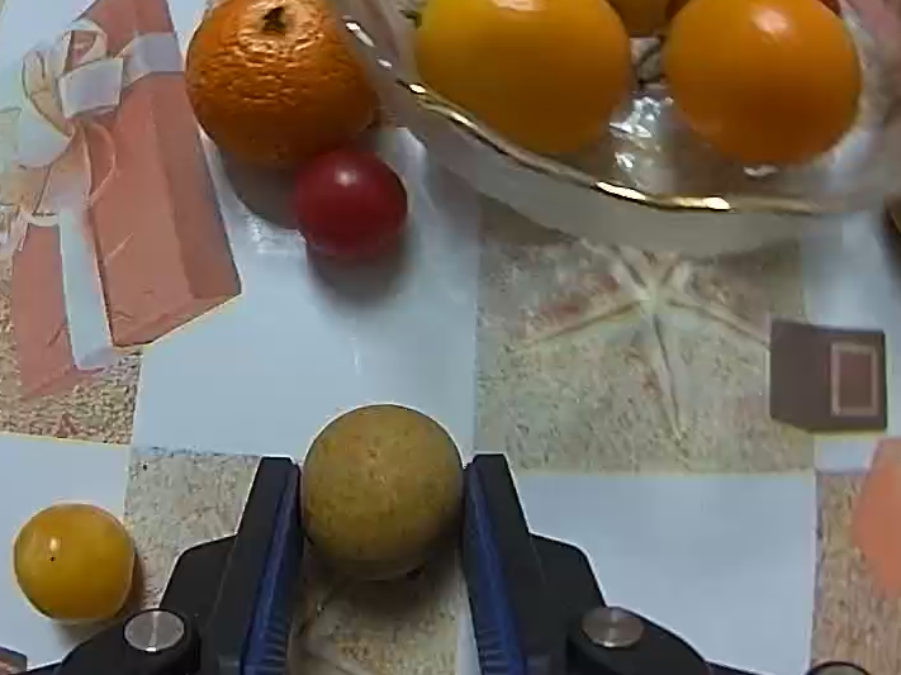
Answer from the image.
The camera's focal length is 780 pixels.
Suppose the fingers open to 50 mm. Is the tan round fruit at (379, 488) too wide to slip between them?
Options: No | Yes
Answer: No
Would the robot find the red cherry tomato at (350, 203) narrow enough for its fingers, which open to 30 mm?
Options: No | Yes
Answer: Yes
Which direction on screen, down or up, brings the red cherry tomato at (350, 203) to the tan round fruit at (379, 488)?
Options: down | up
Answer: down
